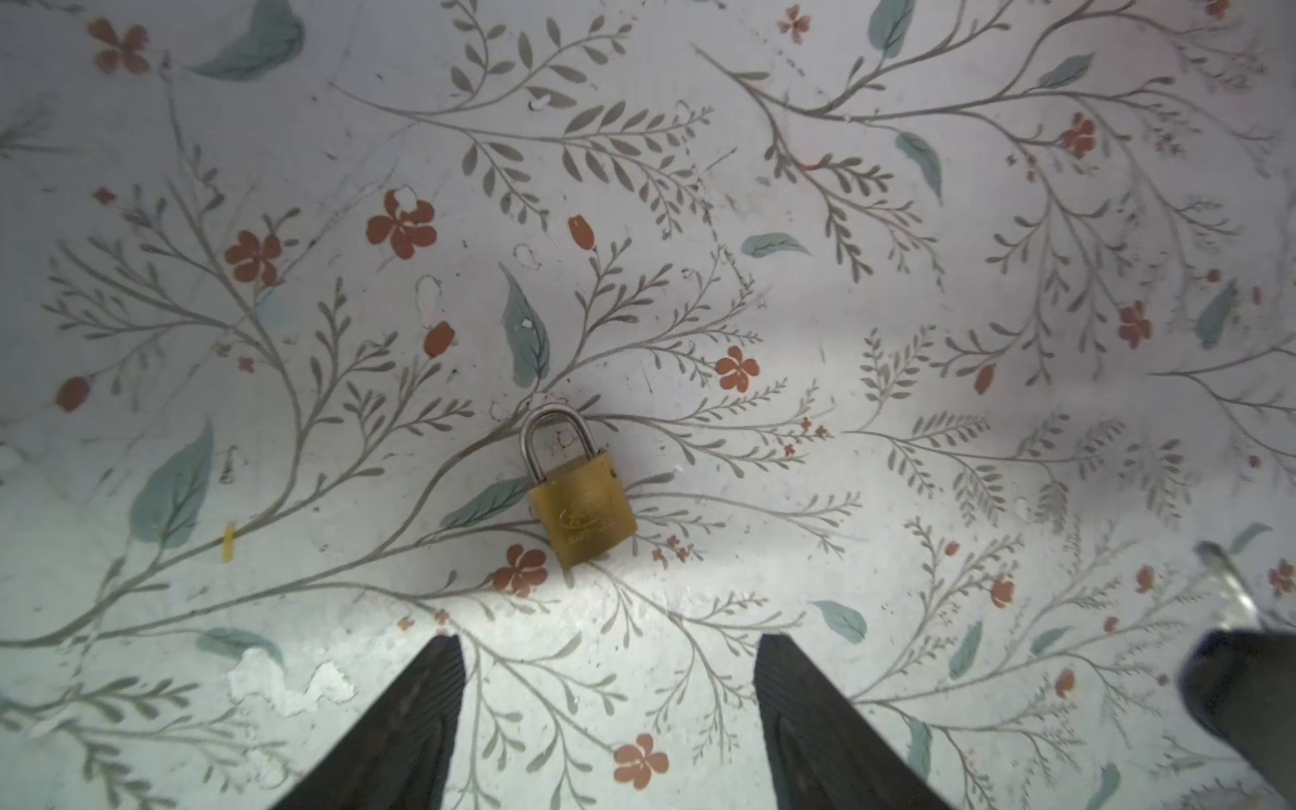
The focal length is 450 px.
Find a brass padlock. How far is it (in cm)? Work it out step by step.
Pixel: (578, 496)
Edge pixels: (537, 408), (603, 551)
Span in the image = √((603 − 537)² + (551 − 408)²) = 157 px
Actual span ≈ 4.3 cm
Distance = focal length × actual span / span in the image = 450 × 4.3 / 157 = 12.3 cm
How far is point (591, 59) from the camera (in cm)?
12.9
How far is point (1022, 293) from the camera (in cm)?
17.0
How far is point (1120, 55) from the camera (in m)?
0.172
